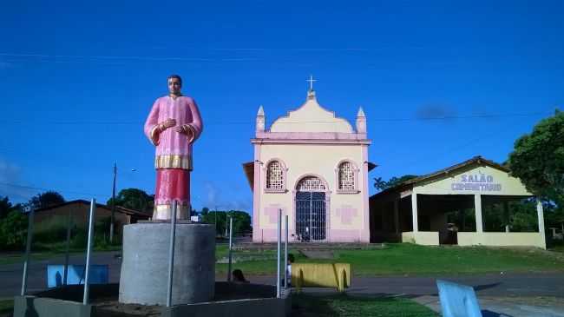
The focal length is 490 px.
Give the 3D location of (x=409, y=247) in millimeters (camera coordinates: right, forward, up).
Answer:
(7112, 27562, -4952)

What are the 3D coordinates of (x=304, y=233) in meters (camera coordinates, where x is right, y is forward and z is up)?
(1.30, 28.98, -4.39)

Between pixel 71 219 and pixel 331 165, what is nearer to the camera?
pixel 71 219

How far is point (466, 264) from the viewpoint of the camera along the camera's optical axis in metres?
21.8

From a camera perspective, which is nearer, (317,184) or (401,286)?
(401,286)

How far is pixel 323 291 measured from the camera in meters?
13.4

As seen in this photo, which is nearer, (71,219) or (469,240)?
(71,219)

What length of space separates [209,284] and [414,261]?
16657mm

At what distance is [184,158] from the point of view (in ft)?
27.1

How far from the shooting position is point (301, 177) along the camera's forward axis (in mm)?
29203

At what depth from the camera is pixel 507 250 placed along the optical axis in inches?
1073

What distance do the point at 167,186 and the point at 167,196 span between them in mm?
187

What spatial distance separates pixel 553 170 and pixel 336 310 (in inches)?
925

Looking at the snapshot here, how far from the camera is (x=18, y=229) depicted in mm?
37938

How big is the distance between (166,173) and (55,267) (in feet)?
16.1

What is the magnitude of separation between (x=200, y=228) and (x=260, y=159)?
22.0m

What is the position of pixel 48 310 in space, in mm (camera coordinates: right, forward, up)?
(-2780, 5855, -1805)

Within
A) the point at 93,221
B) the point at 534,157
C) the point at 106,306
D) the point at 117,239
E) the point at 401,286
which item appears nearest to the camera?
the point at 93,221

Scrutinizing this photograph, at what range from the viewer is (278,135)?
29.6 m

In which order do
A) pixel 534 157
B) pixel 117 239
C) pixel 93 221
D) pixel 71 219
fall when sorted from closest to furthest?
pixel 93 221 < pixel 71 219 < pixel 534 157 < pixel 117 239

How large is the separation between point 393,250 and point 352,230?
10.5ft

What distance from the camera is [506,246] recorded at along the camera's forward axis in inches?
1135

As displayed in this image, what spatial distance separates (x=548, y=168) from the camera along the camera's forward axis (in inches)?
1093
